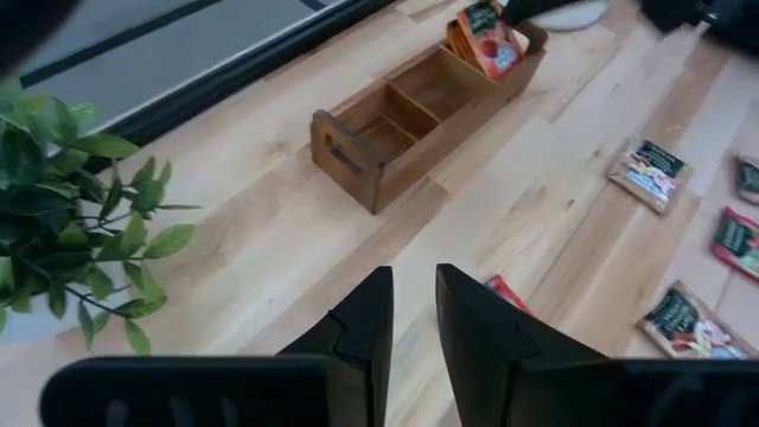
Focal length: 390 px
Prompt: sideways move needed to align with the red strawberry packet @ [737, 236]? Use centimeters. Round it. Answer in JSON. Count left as positive.
Response: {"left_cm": -31}

Prompt: Does the hand have to go higher or lower in its camera image to point at the orange packet @ [499, 53]? Answer in JSON.
Response: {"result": "up"}

Prompt: Where's the orange packet @ [499, 53] relative to the claw, left or right? Answer in JSON.
Response: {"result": "right"}

